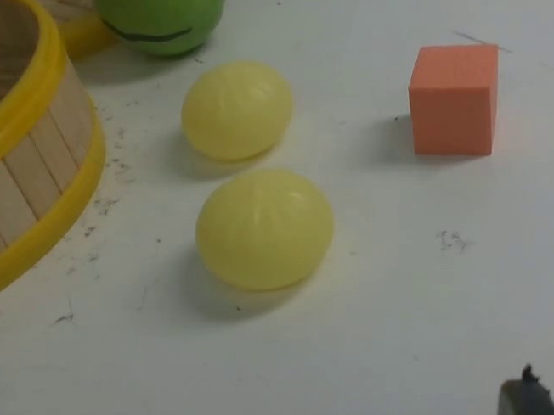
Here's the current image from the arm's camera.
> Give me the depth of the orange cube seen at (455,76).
32.1cm
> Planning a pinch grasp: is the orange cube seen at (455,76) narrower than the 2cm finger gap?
no
